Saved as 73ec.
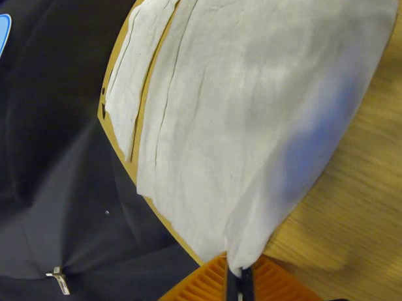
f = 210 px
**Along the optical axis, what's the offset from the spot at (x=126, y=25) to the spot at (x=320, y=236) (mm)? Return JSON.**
{"value_mm": -376}

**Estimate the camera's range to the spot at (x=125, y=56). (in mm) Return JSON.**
{"value_mm": 366}

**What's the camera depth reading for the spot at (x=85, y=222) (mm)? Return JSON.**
{"value_mm": 496}

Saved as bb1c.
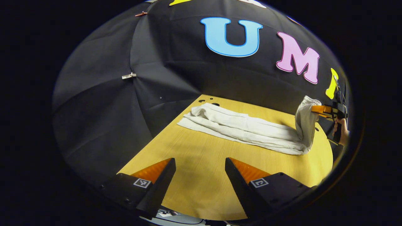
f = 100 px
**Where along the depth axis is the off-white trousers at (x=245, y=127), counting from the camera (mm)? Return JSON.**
{"value_mm": 411}

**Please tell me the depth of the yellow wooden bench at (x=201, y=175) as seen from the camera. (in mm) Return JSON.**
{"value_mm": 250}

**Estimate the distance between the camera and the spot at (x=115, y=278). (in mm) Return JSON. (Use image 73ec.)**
{"value_mm": 413}

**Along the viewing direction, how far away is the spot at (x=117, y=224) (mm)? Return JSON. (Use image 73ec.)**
{"value_mm": 535}

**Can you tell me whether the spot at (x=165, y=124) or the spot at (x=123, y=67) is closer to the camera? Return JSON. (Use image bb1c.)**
{"value": "spot at (x=123, y=67)"}

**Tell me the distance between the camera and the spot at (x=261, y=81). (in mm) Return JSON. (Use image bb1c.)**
{"value_mm": 481}

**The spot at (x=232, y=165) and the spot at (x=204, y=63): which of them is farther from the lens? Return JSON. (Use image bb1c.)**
{"value": "spot at (x=204, y=63)"}

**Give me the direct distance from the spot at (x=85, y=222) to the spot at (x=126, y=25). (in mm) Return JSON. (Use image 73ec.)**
{"value_mm": 621}

